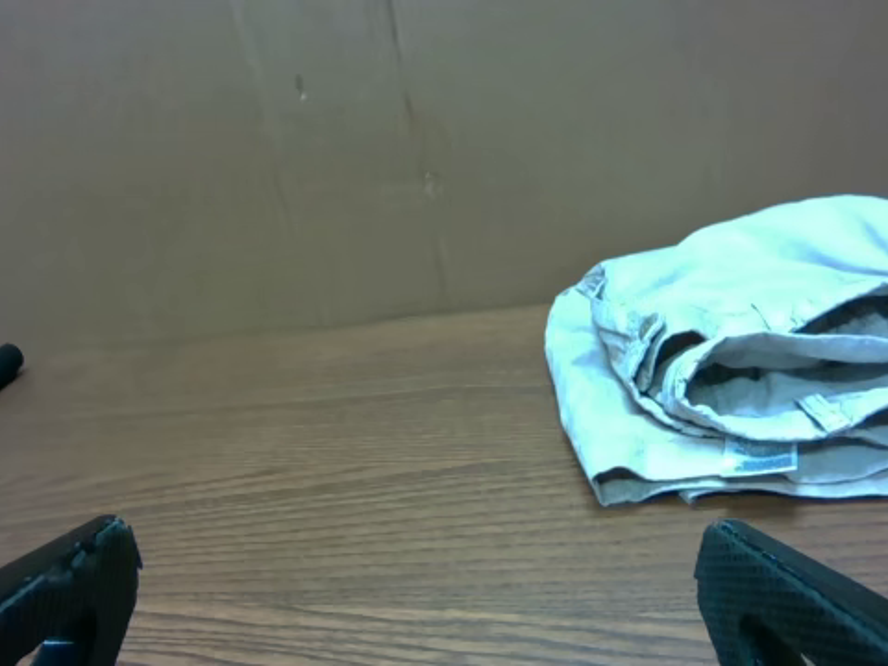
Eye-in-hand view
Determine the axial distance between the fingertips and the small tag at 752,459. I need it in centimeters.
20 cm.

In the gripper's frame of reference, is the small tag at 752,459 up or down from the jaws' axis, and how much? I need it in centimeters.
13 cm down.

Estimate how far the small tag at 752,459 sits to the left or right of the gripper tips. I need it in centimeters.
18 cm to the right.

